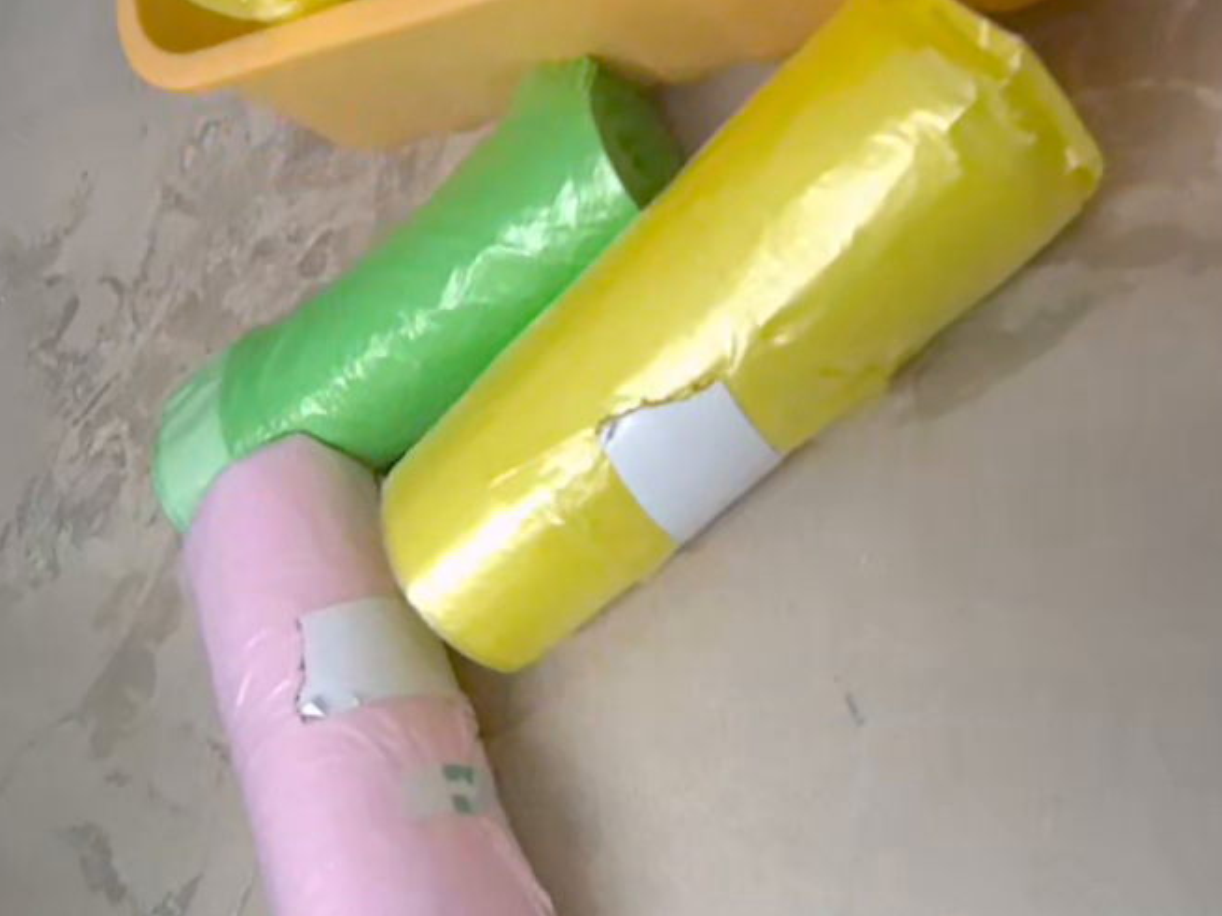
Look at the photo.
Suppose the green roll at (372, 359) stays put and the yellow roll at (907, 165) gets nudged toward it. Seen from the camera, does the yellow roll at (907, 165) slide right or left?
left
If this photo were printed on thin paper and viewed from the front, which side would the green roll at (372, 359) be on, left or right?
left
